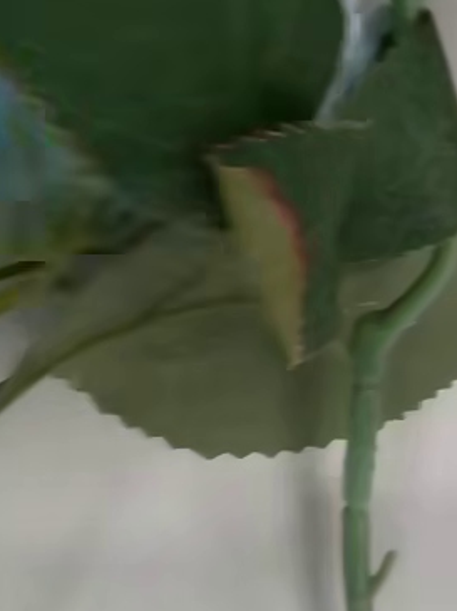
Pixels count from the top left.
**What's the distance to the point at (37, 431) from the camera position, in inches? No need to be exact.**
6

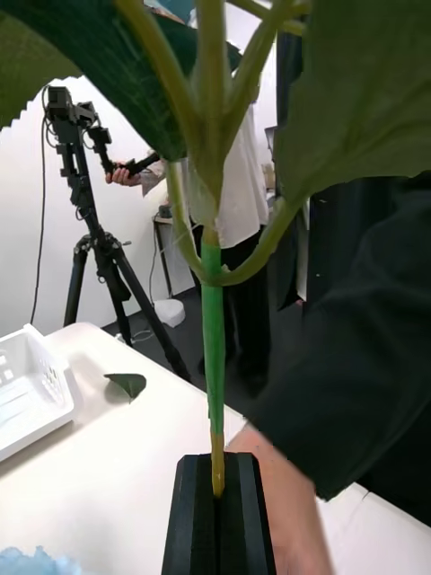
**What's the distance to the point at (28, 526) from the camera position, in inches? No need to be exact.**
19

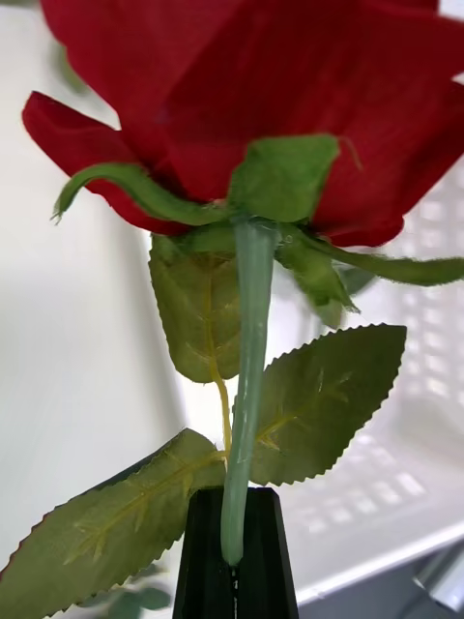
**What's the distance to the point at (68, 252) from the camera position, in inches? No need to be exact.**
12

